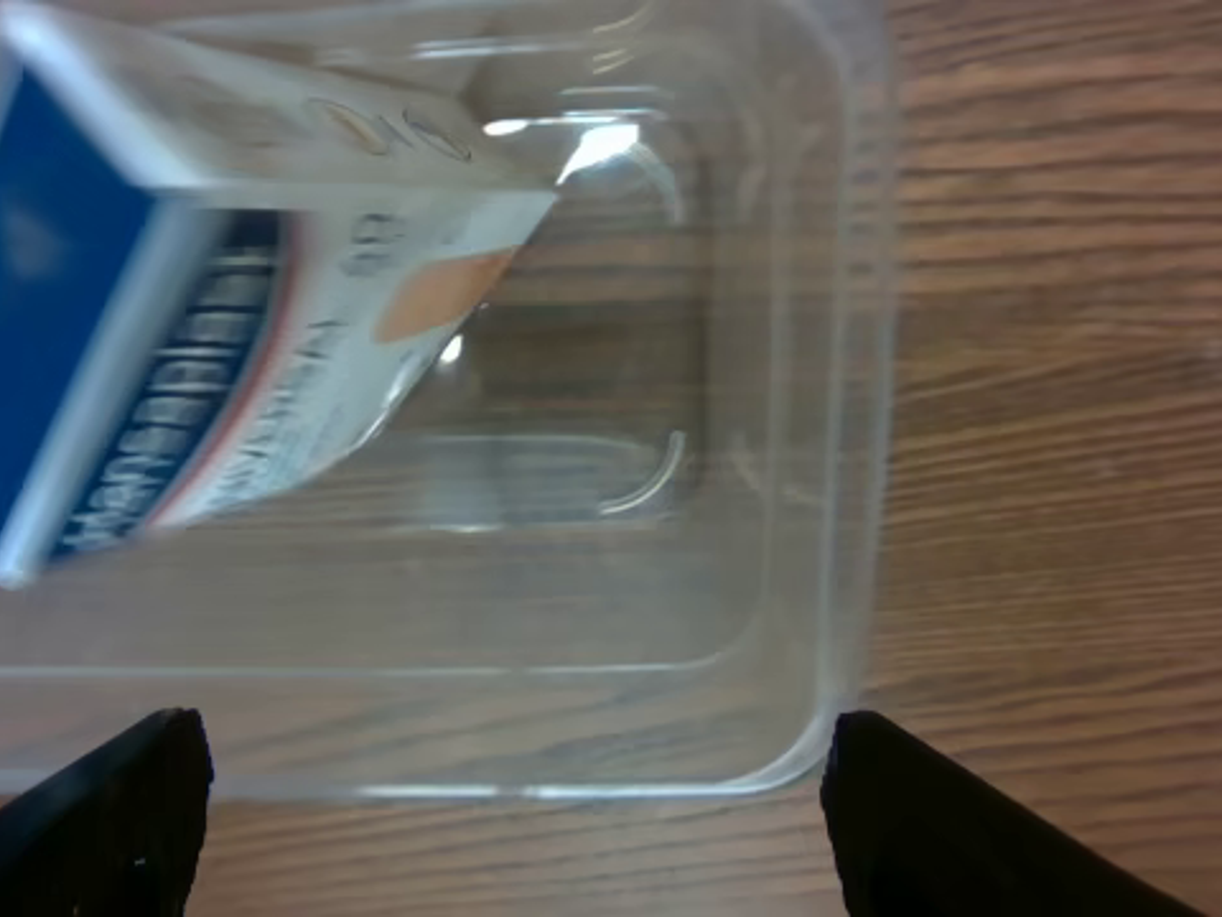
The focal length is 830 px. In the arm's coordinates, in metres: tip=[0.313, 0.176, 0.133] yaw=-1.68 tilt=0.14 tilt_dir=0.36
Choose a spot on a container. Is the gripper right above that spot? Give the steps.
Container: at (543, 612)
Going straight down, the gripper lands at: (539, 429)
Offset right in the image: about 0.002 m
Offset up in the image: about -0.056 m
Image right, in the arm's axes = (cos(yaw), sin(yaw)) = (cos(-1.68), sin(-1.68)) = (-0.109, -0.994)
Image up, in the arm's axes = (-sin(yaw), cos(yaw)) = (0.994, -0.109)
Move = offset right * image right + offset up * image up = 0.002 * (-0.109, -0.994) + (-0.056) * (0.994, -0.109) = (-0.056, 0.004) m
Target = tip + move = (0.313, 0.176) + (-0.056, 0.004) = (0.257, 0.180) m
Distance to move = sqrt((-0.056)^2 + 0.004^2) = 0.056 m
Lined up (within 0.02 m)? 0.056 >= 0.02, so no
